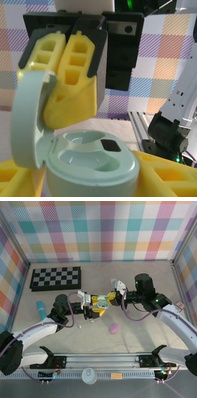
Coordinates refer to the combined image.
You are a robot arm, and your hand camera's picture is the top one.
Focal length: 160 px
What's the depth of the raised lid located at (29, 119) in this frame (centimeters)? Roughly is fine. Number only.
6
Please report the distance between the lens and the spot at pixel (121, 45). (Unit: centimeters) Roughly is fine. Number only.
14
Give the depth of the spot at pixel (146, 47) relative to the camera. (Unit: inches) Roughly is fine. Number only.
26
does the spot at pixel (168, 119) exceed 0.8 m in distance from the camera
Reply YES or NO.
NO
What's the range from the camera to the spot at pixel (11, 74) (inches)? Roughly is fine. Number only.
27
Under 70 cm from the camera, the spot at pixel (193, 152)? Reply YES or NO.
YES
